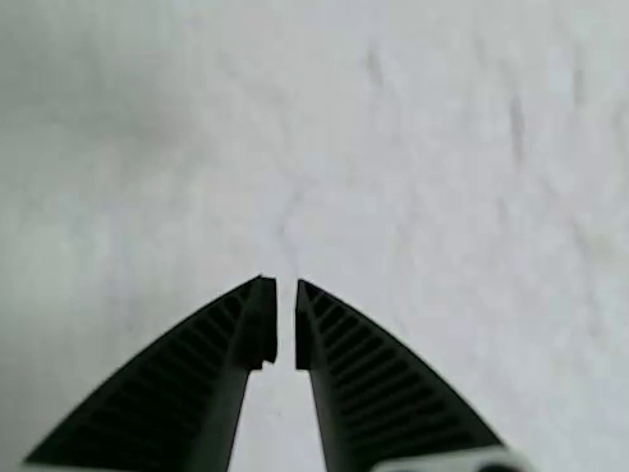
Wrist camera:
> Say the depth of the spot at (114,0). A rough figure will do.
approximately 15 centimetres
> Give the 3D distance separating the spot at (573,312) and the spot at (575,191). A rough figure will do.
approximately 4 centimetres
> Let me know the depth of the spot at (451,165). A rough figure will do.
approximately 17 centimetres
